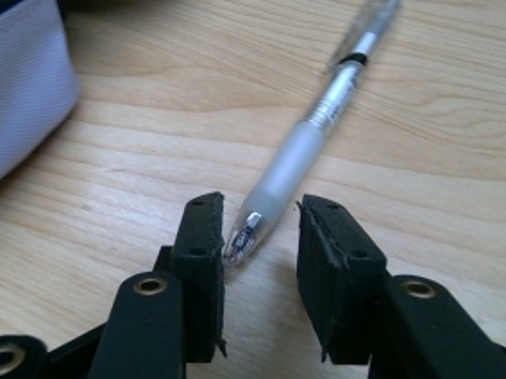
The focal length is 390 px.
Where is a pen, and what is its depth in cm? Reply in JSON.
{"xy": [265, 201], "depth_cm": 11.8}
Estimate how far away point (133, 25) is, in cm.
16.3
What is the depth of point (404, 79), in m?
0.156
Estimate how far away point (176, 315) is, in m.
0.061
